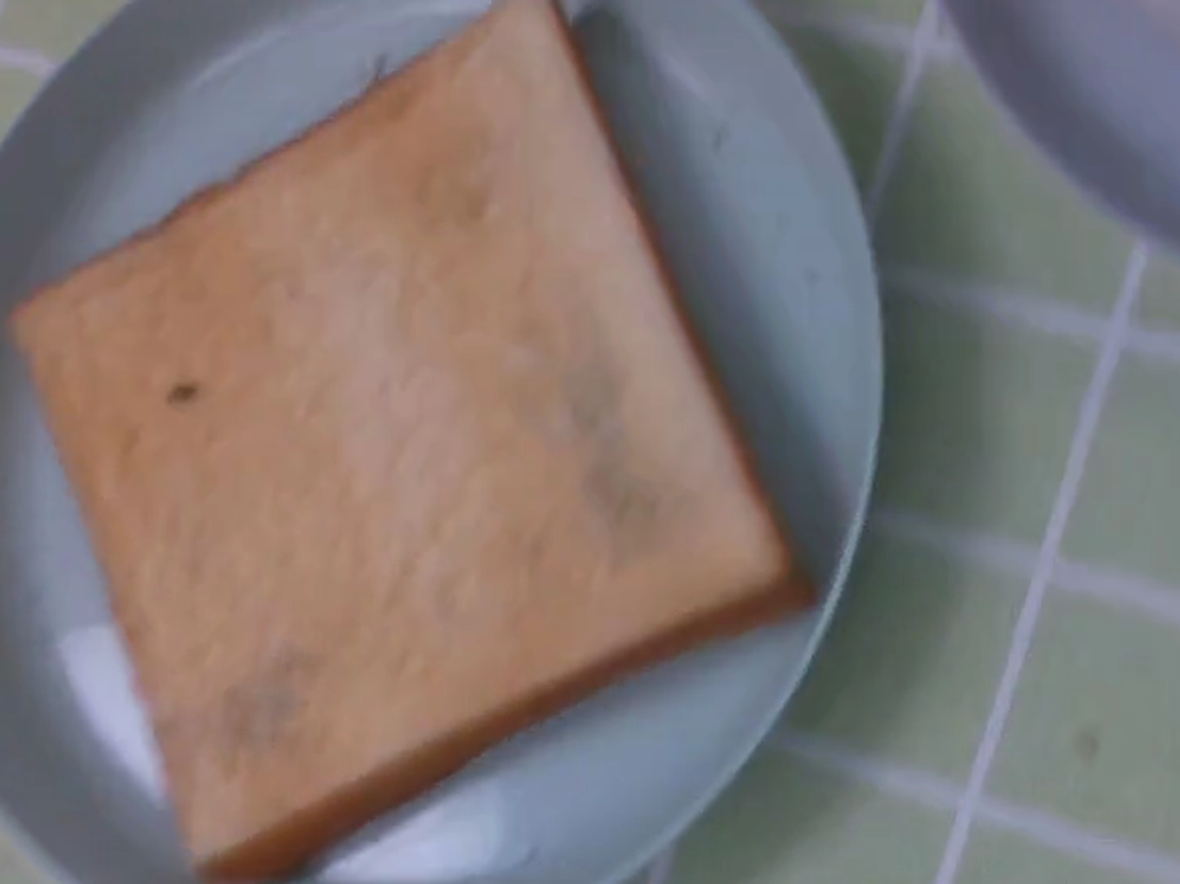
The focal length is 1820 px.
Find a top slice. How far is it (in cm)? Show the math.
Position in the image: (403, 450)
Edge pixels: (101, 562), (679, 311)
Apparent size = √((679 − 101)² + (562 − 311)²) = 630 px
Actual size ≈ 11.5 cm
Distance = focal length × actual size ÷ apparent size = 1820 × 11.5 ÷ 630 = 33.2 cm
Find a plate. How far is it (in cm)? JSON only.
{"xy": [258, 37], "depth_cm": 35.0}
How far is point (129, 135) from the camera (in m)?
0.353
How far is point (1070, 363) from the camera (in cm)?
31.0
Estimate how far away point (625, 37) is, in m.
0.331
